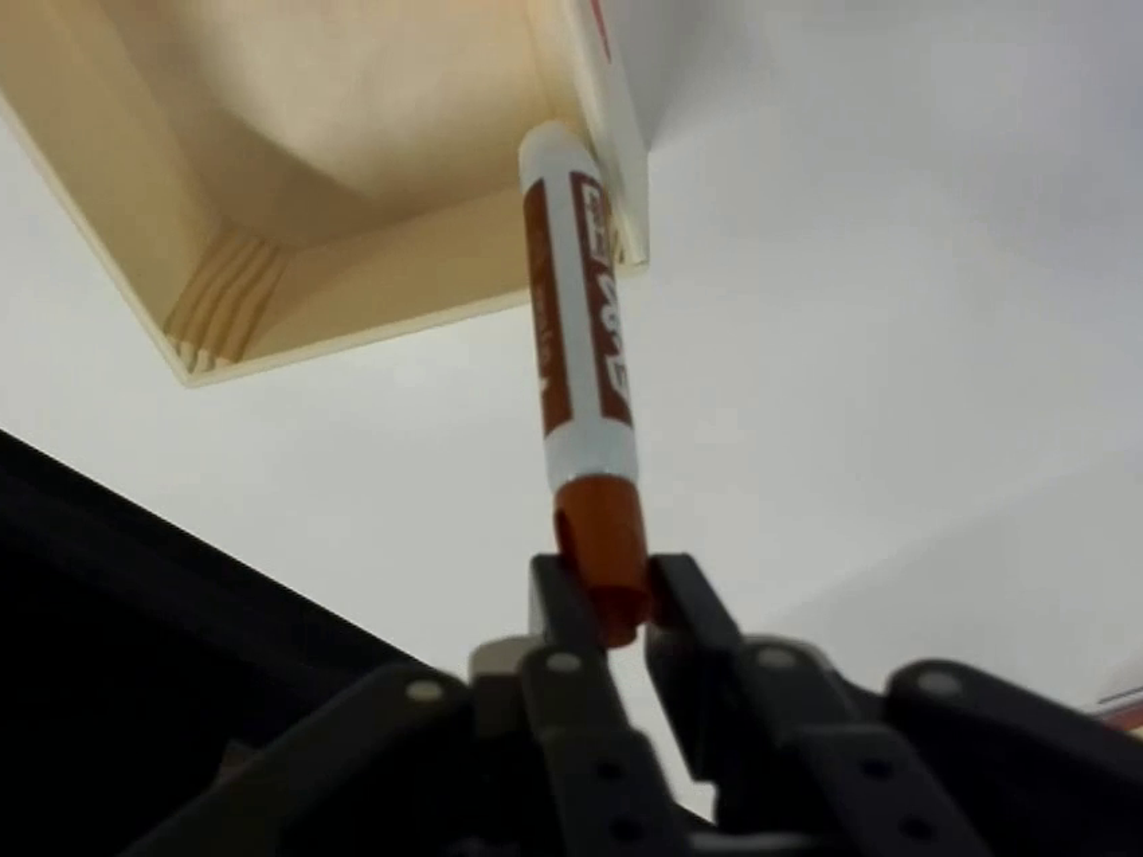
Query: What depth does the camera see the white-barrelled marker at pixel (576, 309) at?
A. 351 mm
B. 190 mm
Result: B. 190 mm
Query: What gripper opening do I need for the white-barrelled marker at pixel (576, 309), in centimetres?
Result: 1.6 cm.
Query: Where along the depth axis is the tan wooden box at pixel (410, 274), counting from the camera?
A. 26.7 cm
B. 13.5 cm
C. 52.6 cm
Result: A. 26.7 cm
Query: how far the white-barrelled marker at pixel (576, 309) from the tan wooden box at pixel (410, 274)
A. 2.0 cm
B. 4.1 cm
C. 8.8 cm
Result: C. 8.8 cm
